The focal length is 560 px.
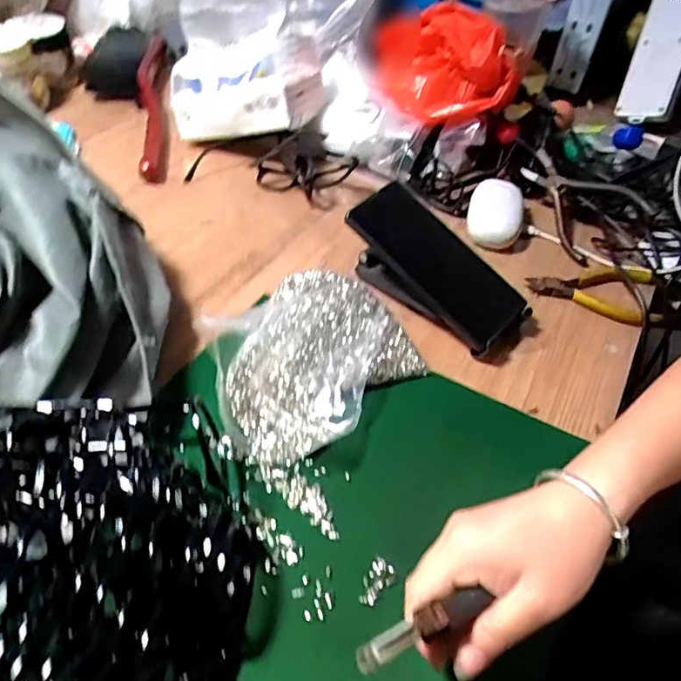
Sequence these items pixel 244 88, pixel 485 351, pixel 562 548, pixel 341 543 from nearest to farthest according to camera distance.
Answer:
pixel 562 548 → pixel 341 543 → pixel 485 351 → pixel 244 88

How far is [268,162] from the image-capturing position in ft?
2.142

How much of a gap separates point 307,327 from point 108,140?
45.3 cm

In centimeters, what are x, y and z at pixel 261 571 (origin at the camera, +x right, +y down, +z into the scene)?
(-4.8, 14.0, 34.1)

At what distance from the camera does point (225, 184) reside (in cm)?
63.3

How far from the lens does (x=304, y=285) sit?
468 millimetres

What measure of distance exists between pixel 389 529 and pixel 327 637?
0.076m

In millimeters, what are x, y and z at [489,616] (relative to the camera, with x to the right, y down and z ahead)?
(72, 133, 271)

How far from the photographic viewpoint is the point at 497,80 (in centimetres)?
63.6

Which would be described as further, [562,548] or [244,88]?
[244,88]

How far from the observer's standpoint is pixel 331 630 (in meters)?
0.322

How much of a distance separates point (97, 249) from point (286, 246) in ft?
0.683

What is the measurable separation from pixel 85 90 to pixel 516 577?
783 millimetres

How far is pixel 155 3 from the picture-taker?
0.906m

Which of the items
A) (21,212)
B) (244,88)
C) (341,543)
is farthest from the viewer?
(244,88)

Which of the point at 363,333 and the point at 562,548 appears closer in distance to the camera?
the point at 562,548

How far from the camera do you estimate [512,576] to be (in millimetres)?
271

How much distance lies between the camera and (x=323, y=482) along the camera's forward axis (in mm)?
385

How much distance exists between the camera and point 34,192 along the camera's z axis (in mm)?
405

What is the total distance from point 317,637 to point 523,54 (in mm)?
865

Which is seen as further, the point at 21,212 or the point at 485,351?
the point at 485,351

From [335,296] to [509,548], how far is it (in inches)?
9.91

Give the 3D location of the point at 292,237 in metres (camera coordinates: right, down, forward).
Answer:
(-0.050, -0.106, 0.579)
